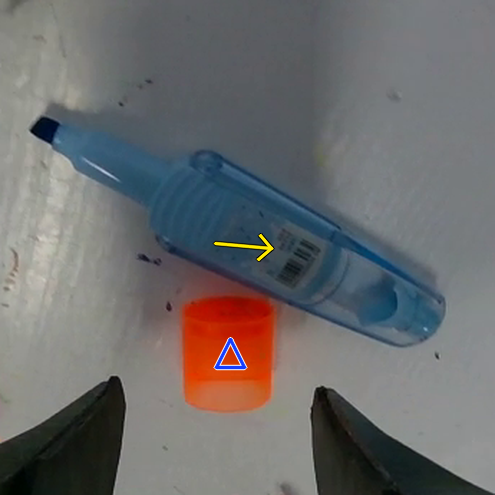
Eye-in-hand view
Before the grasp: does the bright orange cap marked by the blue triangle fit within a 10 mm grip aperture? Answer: no
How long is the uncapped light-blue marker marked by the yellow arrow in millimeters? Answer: 118 mm
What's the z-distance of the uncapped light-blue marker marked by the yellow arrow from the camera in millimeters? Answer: 140 mm
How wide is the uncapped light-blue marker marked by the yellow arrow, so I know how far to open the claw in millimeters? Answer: 26 mm
